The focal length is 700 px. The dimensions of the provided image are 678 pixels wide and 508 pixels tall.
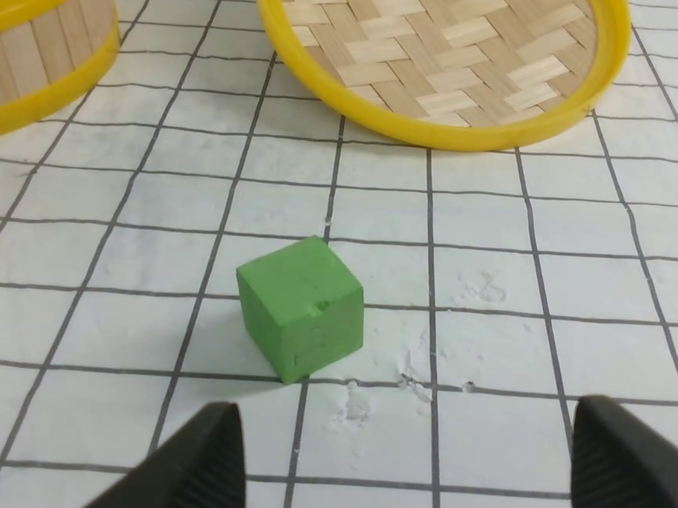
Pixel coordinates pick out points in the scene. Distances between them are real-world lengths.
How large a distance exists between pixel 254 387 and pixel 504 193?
6.46 inches

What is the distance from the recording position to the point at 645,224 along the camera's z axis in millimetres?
330

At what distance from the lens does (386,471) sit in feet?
0.77

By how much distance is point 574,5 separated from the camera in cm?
44.2

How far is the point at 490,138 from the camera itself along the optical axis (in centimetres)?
37.0

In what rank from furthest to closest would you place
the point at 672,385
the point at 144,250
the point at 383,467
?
the point at 144,250, the point at 672,385, the point at 383,467

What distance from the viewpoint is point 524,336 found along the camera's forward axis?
10.94 inches

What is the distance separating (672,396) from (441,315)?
92 millimetres

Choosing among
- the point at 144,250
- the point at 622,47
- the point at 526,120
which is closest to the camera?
the point at 144,250

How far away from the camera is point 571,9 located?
441mm

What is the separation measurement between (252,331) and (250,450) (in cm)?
4.8

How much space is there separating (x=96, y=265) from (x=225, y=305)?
62 mm

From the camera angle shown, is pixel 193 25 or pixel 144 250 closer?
pixel 144 250

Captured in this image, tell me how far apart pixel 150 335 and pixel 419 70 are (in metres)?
0.23

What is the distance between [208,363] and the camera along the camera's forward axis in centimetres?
26.9

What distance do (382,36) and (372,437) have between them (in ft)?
0.86

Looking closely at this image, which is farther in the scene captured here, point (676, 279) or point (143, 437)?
point (676, 279)

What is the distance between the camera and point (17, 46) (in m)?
0.36

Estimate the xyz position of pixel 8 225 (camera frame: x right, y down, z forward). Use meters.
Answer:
(-0.149, -0.013, 0.328)

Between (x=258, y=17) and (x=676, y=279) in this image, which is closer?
(x=676, y=279)

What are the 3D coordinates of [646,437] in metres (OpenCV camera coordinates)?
(0.043, 0.026, 0.096)

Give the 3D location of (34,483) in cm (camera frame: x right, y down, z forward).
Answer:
(-9.8, 7.5, 23.3)

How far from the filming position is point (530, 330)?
0.921ft
